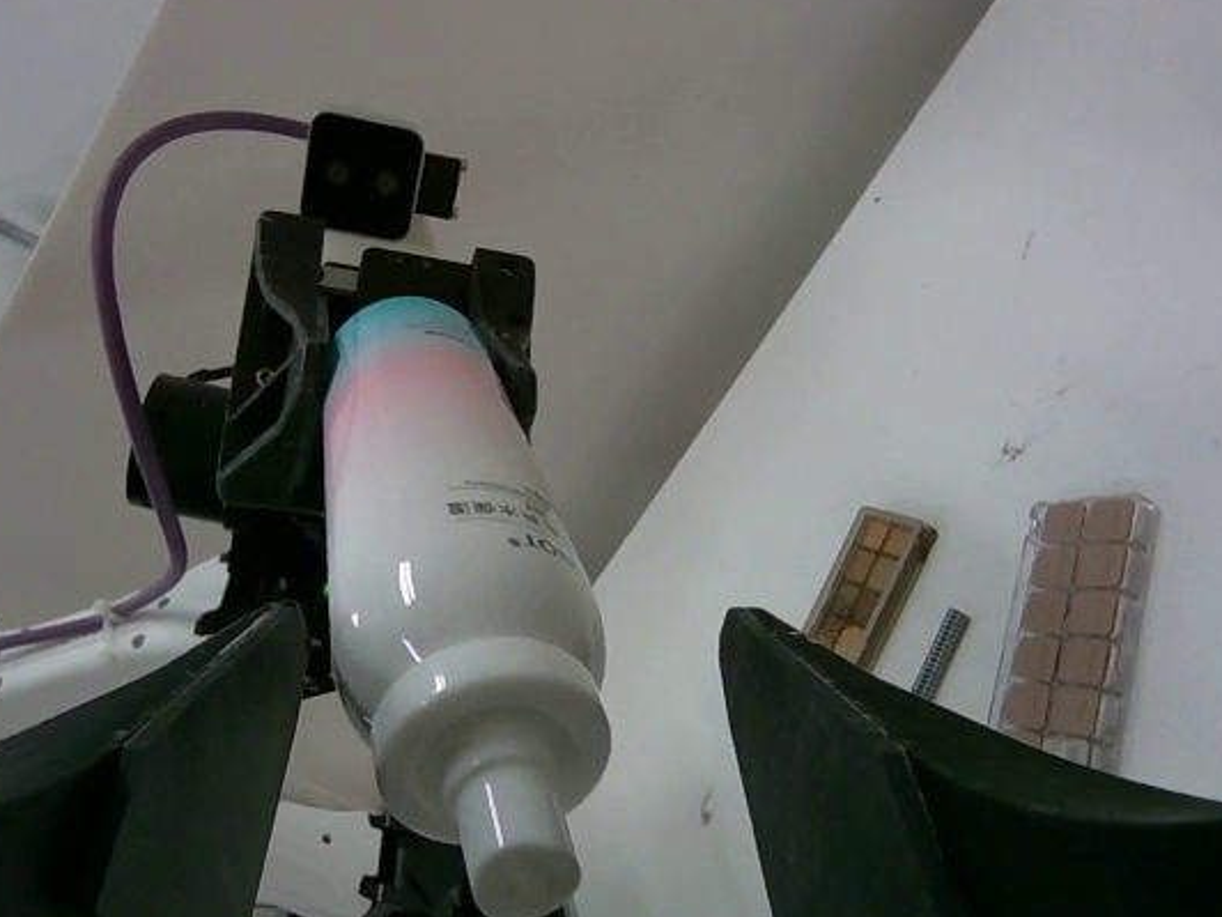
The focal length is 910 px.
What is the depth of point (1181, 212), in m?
0.427
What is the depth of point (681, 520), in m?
0.718
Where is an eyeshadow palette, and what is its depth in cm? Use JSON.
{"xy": [1064, 669], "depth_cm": 37.3}
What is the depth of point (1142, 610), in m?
0.365
